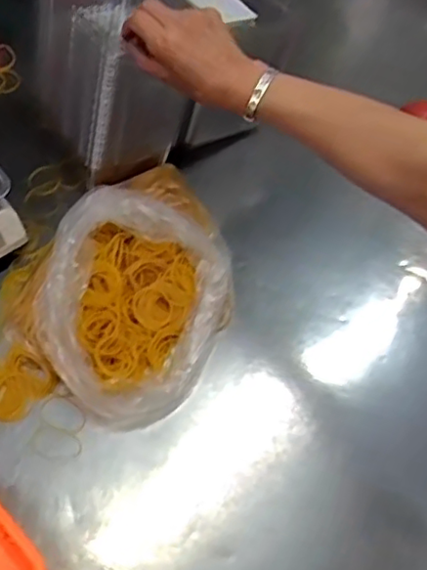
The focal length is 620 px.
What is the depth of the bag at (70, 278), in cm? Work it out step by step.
Opposite edges: (189, 187), (73, 399)
Actual size ~ 26.7 cm
Size in pixels = sqrt((189 - 73)**2 + (399 - 187)**2) = 242 px
Depth = focal length * actual size / size in pixels = 620 * 26.7 / 242 = 68.4 cm
